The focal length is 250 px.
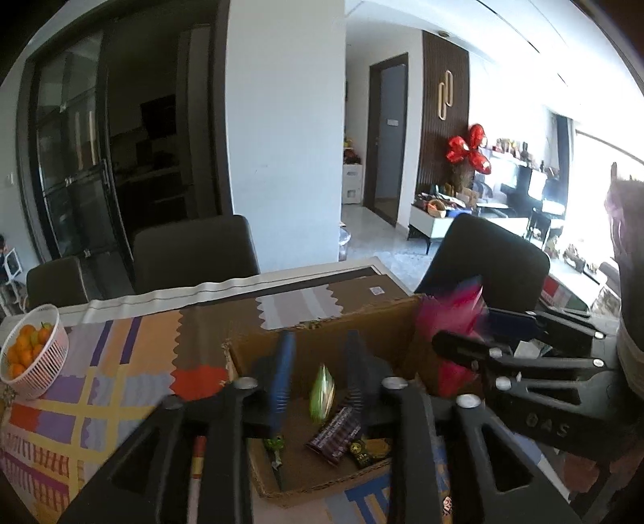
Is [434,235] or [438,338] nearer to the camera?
[438,338]

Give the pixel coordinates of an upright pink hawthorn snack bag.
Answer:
(454,323)

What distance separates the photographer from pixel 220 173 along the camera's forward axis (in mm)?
1083

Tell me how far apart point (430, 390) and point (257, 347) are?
0.237 m

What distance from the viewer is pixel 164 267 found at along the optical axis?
1.955ft

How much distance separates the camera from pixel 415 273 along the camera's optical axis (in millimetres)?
2005

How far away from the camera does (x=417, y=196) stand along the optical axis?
2297mm

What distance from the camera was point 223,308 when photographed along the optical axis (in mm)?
481

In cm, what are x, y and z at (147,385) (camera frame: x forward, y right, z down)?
(30.3, -28.1, 18.3)

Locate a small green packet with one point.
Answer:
(323, 392)

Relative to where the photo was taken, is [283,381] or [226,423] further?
[283,381]

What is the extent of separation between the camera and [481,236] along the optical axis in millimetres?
629

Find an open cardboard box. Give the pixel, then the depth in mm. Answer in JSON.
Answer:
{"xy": [323, 342], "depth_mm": 252}

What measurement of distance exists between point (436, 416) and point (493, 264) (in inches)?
28.01

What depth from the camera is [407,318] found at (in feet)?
0.933

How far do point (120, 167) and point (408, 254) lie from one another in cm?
387.9

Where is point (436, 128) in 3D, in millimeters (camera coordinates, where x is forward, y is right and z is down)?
(1947, 1174, -1446)

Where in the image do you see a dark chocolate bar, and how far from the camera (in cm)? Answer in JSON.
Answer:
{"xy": [334, 438], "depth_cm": 24.6}

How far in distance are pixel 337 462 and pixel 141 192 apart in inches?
137.53

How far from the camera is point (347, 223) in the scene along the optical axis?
294.8 centimetres
